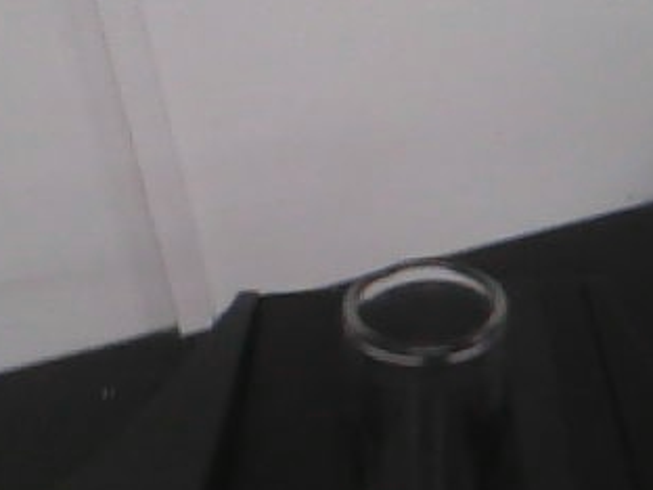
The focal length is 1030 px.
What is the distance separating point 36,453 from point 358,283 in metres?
0.627

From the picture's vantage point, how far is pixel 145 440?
95 millimetres

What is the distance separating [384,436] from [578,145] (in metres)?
0.727

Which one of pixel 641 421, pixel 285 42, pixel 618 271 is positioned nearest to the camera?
pixel 641 421

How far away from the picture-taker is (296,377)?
0.359ft

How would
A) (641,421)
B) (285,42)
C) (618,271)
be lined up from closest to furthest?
(641,421) < (285,42) < (618,271)

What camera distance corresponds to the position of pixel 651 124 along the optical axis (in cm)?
80.4

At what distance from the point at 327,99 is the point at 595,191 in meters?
0.244

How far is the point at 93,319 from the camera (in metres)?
0.776

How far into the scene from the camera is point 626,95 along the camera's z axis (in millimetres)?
786

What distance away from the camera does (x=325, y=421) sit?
0.102 metres

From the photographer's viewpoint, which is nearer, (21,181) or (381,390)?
(381,390)

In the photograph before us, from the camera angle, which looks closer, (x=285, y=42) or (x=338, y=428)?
(x=338, y=428)

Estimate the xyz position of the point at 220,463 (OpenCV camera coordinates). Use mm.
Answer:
(-9, 19, 94)

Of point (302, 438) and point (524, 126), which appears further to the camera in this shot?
point (524, 126)

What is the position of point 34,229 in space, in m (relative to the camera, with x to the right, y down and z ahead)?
(-0.198, -0.012, 0.731)

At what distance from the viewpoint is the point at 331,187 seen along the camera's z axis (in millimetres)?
767

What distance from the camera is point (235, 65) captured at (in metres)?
0.704

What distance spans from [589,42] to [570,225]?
15.4cm

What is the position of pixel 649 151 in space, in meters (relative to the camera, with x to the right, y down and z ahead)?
(0.262, -0.074, 0.816)

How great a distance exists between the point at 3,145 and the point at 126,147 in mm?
77

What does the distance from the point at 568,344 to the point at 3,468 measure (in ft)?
2.086

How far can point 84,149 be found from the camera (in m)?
0.709
